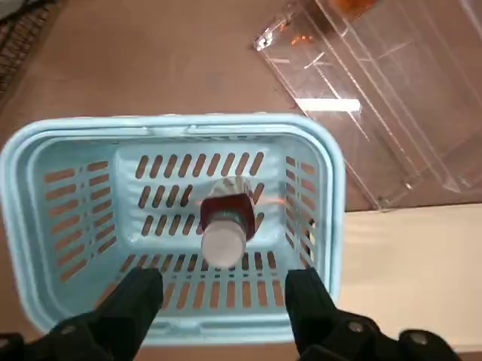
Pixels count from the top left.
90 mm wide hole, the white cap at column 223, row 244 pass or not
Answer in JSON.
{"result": true}
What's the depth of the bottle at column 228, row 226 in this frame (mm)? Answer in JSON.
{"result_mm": 264}
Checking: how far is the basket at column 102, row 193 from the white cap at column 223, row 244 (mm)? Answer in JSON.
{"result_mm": 240}
